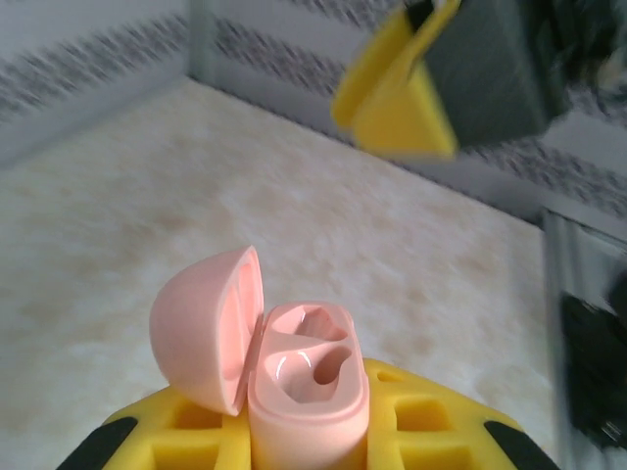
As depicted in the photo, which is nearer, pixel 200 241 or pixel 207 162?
pixel 200 241

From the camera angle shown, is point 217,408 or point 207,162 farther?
point 207,162

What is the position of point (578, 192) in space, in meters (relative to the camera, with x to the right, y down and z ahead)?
(0.460, -0.078, 0.646)

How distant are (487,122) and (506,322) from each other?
41.8 centimetres

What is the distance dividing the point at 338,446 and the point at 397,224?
530 millimetres

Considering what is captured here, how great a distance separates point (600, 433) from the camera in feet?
1.279

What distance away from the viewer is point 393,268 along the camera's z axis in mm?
504

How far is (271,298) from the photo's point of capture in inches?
17.03

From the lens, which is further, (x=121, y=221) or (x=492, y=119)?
(x=121, y=221)

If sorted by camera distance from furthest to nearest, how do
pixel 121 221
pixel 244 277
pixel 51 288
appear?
pixel 121 221 → pixel 51 288 → pixel 244 277

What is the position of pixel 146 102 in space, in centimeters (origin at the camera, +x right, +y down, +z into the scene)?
(-27.5, -23.3, 65.7)

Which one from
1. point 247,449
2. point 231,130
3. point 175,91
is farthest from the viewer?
point 175,91

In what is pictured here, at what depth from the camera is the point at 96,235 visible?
44.0 cm

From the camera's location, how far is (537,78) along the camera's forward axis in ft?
0.438

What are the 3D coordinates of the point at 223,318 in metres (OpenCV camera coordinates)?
(-0.014, 0.013, 0.063)

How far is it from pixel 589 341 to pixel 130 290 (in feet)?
1.712

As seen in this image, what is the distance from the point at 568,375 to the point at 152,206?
54.1 centimetres

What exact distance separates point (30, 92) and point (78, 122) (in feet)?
0.297

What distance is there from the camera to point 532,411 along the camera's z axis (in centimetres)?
40.0

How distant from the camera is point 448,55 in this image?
12.5 cm

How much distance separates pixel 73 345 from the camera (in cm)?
34.9

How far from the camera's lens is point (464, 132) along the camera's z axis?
136mm

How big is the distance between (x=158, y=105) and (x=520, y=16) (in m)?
0.641
